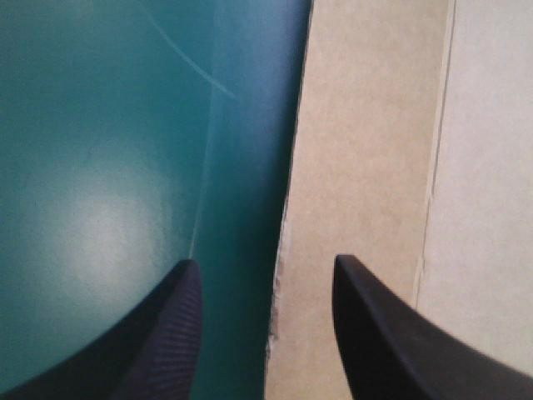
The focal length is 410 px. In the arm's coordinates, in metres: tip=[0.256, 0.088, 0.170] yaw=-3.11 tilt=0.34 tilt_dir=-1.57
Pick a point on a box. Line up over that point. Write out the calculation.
Box: pixel (366, 167)
Going straight down, the gripper lands at: (264, 234)
Gap right in the picture ≈ 0.056 m
Gap up in the picture ≈ 0.035 m
Picture right, in the arm's axes = (cos(yaw), sin(yaw)) = (cos(-3.11), sin(-3.11)) = (-1.000, -0.032)
Picture up, in the arm's axes = (-sin(yaw), cos(yaw)) = (0.032, -1.000)
Move = gap right × picture right + gap up × picture up = 0.056 × (-1.000, -0.032) + 0.035 × (0.032, -1.000) = (-0.055, -0.037) m
Goal = tip + move = (0.256, 0.088) + (-0.055, -0.037) = (0.201, 0.051) m
Distance to move = √((-0.055)² + (-0.037)²) = 0.066 m
Lined up before the move (within 0.02 m)? 0.066 ≥ 0.02, so no
